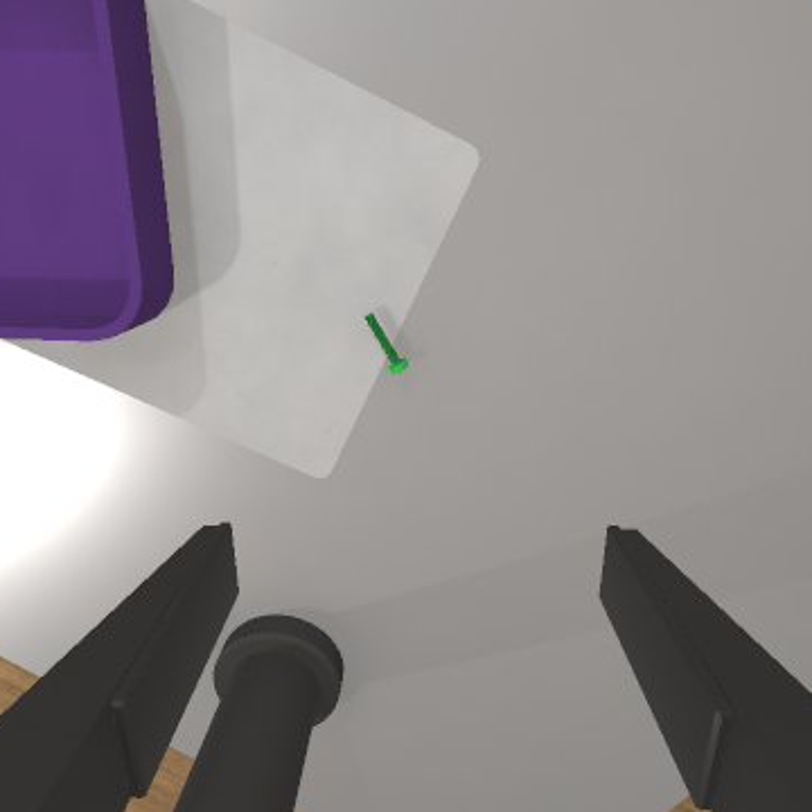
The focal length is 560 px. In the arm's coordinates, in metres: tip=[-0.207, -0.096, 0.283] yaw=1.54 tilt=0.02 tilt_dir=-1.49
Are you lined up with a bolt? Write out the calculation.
Bolt: pixel (386, 346)
Going straight down, the gripper lands at: (427, 310)
Error right in the image ≈ -0.023 m
Error up in the image ≈ -0.019 m
Image right, in the arm's axes = (cos(yaw), sin(yaw)) = (cos(1.54), sin(1.54)) = (0.031, 1.000)
Image up, in the arm's axes = (-sin(yaw), cos(yaw)) = (-1.000, 0.031)
Move = error right × image right + error up × image up = -0.023 × (0.031, 1.000) + (-0.019) × (-1.000, 0.031) = (0.018, -0.024) m
New position = tip + move = (-0.207, -0.096) + (0.018, -0.024) = (-0.189, -0.120) m
Length of the move = √(0.018² + (-0.024)²) = 0.030 m
Lined up (within 0.02 m)? 0.030 ≥ 0.02, so no
